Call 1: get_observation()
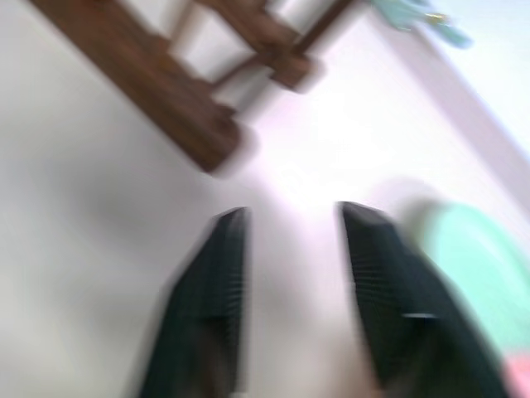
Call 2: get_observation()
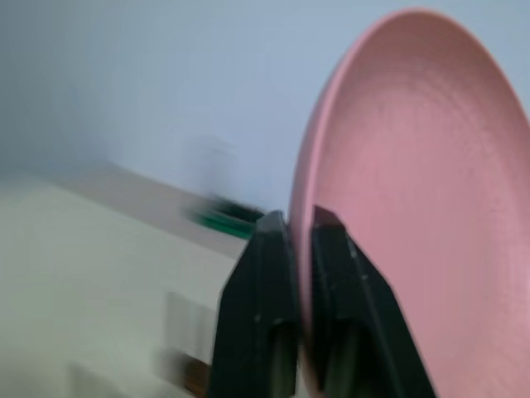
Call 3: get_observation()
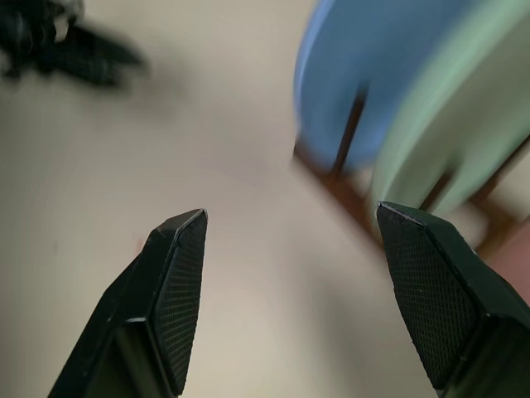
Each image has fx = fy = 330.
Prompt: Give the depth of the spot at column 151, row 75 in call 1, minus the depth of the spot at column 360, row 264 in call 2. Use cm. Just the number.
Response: 7.5

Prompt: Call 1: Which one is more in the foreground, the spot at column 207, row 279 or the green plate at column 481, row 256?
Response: spot at column 207, row 279

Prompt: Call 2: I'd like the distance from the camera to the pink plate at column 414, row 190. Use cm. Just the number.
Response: 14.4

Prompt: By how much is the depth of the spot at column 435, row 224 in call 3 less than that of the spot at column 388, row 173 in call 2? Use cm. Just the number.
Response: 5.9

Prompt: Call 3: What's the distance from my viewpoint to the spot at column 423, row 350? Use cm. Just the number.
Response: 7.5

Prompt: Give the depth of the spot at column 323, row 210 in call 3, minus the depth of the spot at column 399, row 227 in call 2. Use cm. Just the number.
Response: 13.2

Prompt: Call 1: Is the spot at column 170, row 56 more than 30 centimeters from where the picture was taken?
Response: No

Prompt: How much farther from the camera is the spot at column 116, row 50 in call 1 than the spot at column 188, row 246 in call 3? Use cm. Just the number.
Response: 5.7

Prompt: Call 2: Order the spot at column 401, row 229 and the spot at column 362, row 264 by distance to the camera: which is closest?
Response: spot at column 362, row 264

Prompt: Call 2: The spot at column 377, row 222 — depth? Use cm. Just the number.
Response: 12.9

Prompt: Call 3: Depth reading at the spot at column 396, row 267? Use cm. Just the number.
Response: 9.1

